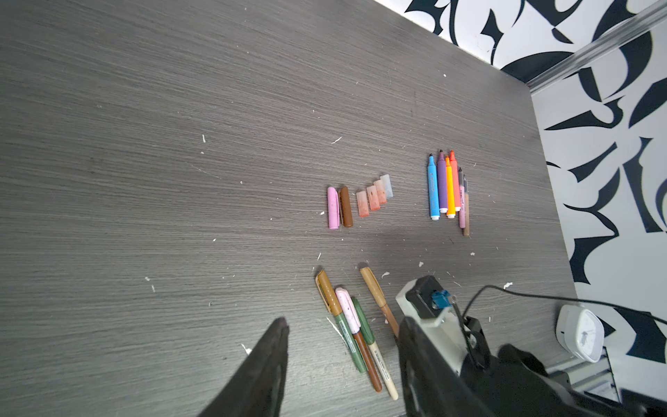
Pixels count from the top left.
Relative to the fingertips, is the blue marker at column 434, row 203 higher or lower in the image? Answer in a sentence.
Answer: In the image, the blue marker at column 434, row 203 appears higher than the fingertips.
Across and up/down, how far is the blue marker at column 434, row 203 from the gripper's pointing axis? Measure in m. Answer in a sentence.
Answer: To center the blue marker at column 434, row 203 on the tool axis, the gripper moves 0.174 m right and 0.111 m down.
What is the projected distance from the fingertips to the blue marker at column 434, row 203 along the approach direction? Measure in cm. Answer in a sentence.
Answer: Along where the gripper points, the separation between its tips and the blue marker at column 434, row 203 is 31.7 cm.
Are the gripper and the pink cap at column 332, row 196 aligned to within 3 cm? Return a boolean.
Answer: False
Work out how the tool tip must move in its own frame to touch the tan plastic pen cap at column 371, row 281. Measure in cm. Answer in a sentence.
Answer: The TCP reaches the tan plastic pen cap at column 371, row 281 after a tool-frame translation of 4.7 cm right, 16.8 cm down and 19.5 cm forward.
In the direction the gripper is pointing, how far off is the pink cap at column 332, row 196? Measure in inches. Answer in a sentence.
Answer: Looking down the gripper's axis, the fingertips are behind the pink cap at column 332, row 196 by 9.7 in.
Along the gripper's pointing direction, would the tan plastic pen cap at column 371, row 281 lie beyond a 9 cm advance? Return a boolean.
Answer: True
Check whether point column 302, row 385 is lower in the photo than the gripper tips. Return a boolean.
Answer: True.
